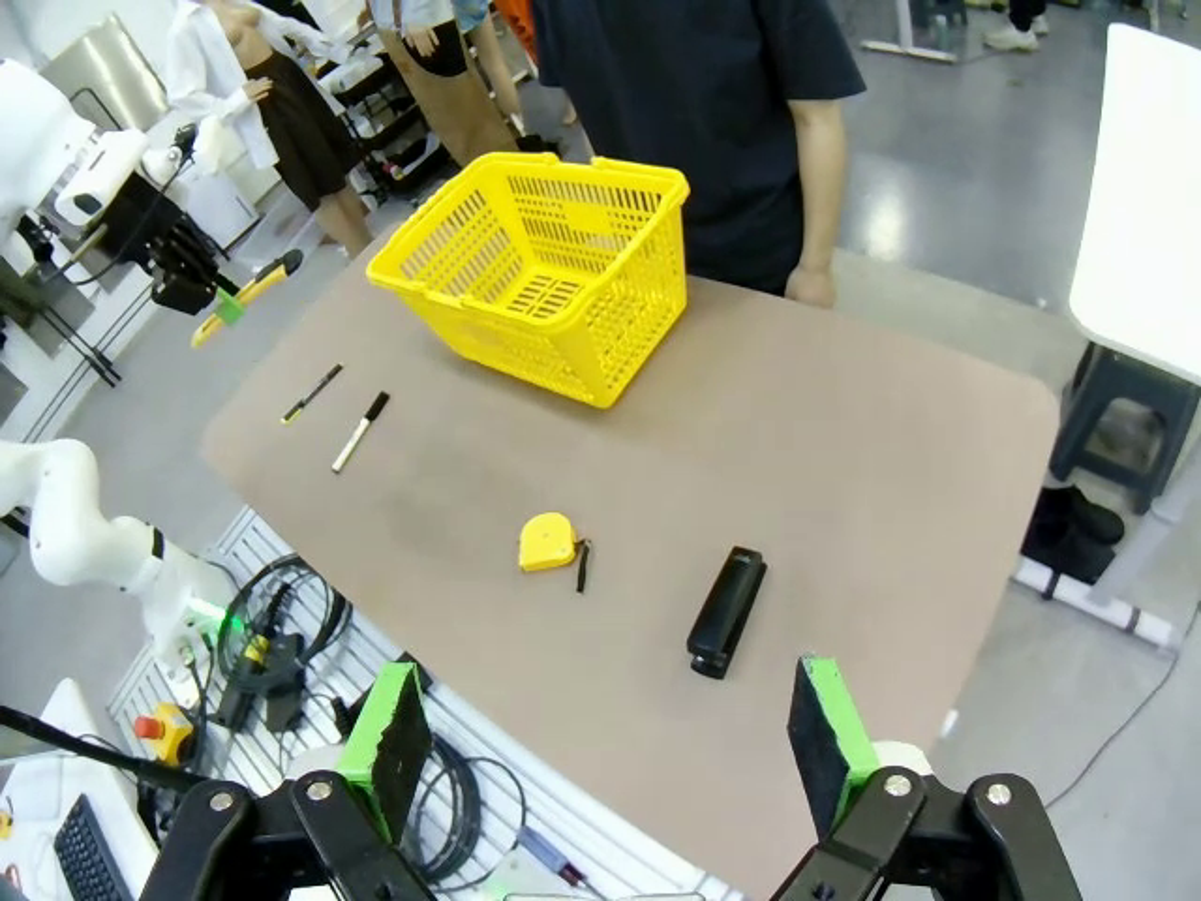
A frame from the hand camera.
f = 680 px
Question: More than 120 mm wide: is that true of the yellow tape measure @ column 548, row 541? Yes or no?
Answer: no

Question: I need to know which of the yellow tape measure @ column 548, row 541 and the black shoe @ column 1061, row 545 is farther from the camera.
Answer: the black shoe

